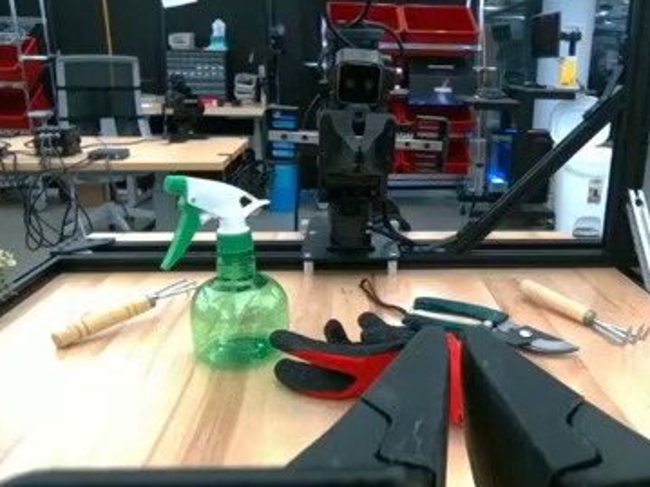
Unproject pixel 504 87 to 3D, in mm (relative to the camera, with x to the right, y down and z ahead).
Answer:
(1332, -1158, 4242)

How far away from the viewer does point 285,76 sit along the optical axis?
188.19 inches

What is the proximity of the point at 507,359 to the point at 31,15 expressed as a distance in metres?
5.485

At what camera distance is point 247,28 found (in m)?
4.844

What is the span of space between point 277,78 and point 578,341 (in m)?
4.479

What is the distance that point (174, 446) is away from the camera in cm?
41.6

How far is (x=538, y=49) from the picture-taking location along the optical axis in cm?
411.6

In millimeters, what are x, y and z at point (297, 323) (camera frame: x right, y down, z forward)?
(-26, 82, 609)

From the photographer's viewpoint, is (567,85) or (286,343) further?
(567,85)

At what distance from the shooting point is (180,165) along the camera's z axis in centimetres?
206.2

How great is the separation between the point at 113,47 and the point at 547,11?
134.84 inches

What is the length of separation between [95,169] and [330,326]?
68.77 inches

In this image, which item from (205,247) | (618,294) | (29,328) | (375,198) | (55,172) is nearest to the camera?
(29,328)

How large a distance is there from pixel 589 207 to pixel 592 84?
1.197 m

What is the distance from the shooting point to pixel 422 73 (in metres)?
4.690

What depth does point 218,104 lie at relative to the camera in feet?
15.630

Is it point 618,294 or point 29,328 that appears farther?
point 618,294

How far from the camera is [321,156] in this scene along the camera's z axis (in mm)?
581

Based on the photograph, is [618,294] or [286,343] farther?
[618,294]

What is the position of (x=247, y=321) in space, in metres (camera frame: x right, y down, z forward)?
(-0.065, 0.067, 0.513)

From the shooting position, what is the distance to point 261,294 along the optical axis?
0.522 meters

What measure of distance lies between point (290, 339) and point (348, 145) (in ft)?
0.645

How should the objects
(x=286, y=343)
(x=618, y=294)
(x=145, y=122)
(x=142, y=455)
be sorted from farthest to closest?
(x=145, y=122)
(x=618, y=294)
(x=286, y=343)
(x=142, y=455)
